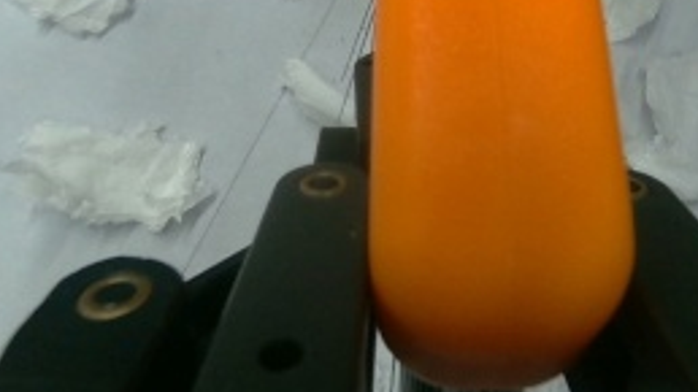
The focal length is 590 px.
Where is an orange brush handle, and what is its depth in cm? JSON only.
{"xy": [501, 244], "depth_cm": 6.2}
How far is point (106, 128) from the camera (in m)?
0.196
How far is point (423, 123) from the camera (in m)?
0.067
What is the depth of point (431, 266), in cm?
6.3
